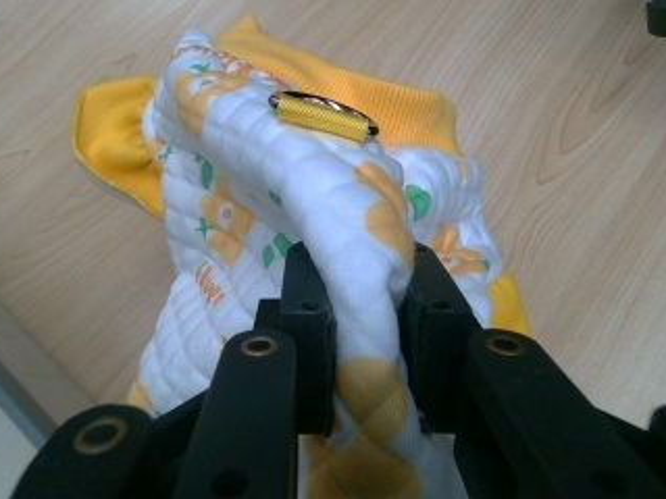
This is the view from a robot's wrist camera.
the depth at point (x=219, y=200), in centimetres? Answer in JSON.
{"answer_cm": 14.0}

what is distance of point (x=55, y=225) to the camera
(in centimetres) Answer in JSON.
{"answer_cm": 27.3}

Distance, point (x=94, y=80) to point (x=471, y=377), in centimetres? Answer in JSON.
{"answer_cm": 33.1}

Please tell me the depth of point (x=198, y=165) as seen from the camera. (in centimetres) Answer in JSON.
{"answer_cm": 14.4}

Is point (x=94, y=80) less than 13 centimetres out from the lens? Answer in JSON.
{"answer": false}

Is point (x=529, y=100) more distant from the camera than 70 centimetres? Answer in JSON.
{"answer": false}

